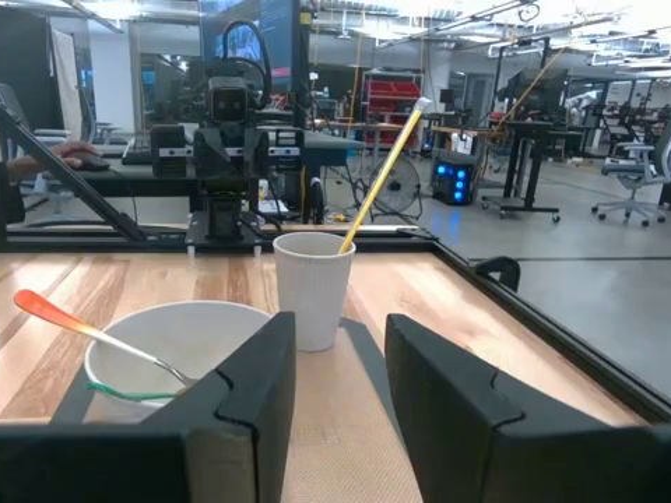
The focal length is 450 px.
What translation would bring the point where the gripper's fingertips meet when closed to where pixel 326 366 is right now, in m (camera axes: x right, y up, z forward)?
(-0.011, -0.094, 0.338)

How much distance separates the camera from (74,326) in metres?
0.318

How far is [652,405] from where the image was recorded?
1.328 ft

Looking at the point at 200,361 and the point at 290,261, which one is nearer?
the point at 200,361

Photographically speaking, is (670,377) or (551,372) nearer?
(551,372)

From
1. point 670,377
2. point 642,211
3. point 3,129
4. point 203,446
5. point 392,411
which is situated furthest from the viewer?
point 642,211

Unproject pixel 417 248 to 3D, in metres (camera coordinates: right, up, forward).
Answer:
(0.144, 0.006, 0.822)

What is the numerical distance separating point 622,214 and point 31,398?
20.257 ft

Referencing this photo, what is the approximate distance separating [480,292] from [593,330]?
7.703ft

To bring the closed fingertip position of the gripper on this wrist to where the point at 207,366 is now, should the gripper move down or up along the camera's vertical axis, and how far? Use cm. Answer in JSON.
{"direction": "down", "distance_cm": 8.2}

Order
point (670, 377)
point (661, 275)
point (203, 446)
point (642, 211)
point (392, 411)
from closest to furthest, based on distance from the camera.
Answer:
point (203, 446) → point (392, 411) → point (670, 377) → point (661, 275) → point (642, 211)

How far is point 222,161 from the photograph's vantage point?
0.516 meters

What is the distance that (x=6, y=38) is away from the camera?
3081 millimetres

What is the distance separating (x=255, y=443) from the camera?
0.057 meters

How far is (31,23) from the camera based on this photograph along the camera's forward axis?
338.1 cm

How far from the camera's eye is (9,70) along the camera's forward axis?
3.068m

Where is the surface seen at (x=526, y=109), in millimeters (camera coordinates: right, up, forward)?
(1980, 1481, 4896)

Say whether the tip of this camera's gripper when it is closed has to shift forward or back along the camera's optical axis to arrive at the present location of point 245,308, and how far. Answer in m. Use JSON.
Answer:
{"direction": "forward", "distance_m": 0.280}

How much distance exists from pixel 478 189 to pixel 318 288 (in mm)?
5575

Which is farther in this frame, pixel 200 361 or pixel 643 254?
pixel 643 254

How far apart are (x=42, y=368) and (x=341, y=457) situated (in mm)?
289

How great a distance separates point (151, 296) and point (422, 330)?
21.14 inches

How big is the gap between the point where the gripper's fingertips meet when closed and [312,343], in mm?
367

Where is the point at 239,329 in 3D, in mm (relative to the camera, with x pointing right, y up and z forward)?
(-84, -67, 389)

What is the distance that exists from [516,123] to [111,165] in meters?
4.562

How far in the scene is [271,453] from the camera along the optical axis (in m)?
0.071

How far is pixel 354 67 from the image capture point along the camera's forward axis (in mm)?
4958
